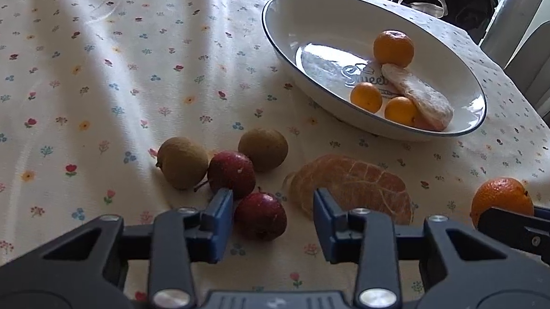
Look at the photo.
If you read the photo like a line of English text, does the kiwi located at <182, 160> come after or before the middle?
before

Starting a slow downward pan at the top of the picture, which would a viewer see before the other: the kiwi located at <182, 160> or the dark red round fruit located at <259, 214>?
the kiwi

A scanner reads this picture one horizontal line at a time, beginning with the bottom line. Which of the kiwi located at <182, 160> or the dark red round fruit located at <259, 214> does it reach first?
the dark red round fruit

